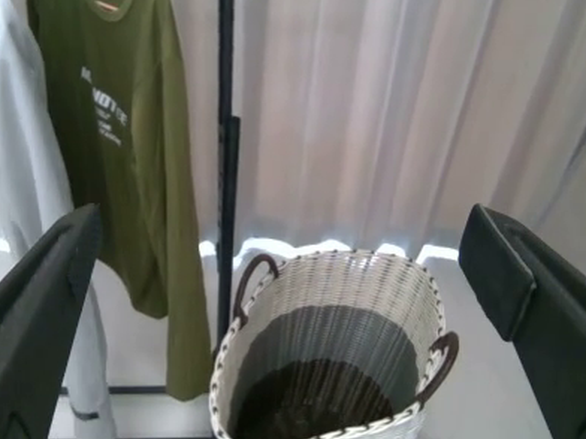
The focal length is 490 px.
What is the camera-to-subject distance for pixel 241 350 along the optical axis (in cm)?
84.5

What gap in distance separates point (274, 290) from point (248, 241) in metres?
0.803

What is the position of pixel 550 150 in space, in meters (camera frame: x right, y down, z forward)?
(0.827, -0.223, 1.642)

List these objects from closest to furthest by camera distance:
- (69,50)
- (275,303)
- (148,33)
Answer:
1. (148,33)
2. (69,50)
3. (275,303)

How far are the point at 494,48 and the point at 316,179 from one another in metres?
0.637

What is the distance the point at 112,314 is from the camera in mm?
1359

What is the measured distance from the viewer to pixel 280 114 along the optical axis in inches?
57.79

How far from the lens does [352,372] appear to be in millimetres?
1124

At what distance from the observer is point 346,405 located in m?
1.140

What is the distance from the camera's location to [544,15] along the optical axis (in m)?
1.416

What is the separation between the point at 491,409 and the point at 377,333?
1.424 ft

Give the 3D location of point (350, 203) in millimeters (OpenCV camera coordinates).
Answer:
(192, -52, 1682)

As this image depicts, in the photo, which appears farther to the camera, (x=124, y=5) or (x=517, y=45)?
(x=517, y=45)

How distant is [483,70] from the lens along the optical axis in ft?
4.868

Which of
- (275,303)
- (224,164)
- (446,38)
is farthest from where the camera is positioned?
(446,38)

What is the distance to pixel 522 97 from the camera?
1544 millimetres

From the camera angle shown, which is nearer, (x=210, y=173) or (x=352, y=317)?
(x=352, y=317)

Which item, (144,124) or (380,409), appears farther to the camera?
(380,409)

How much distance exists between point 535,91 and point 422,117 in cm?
34.4

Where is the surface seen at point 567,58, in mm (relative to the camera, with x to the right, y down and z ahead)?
(793, -467, 1488)

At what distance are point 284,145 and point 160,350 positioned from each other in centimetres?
72.1

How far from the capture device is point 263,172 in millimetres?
1574

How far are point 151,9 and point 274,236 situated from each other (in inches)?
49.91
